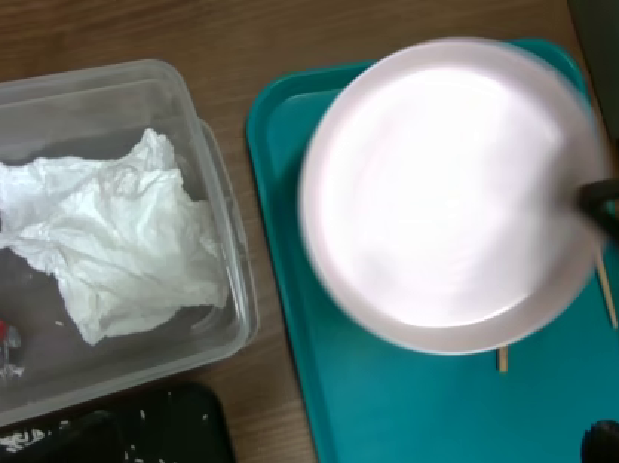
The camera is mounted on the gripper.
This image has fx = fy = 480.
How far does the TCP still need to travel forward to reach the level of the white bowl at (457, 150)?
Looks like 0.246 metres.
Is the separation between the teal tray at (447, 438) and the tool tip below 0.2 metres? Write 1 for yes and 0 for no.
0
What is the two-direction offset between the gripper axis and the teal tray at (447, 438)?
Shift 0.079 metres right and 0.237 metres down.
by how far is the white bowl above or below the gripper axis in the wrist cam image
Go 0.003 metres up.
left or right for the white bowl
Right, I think.
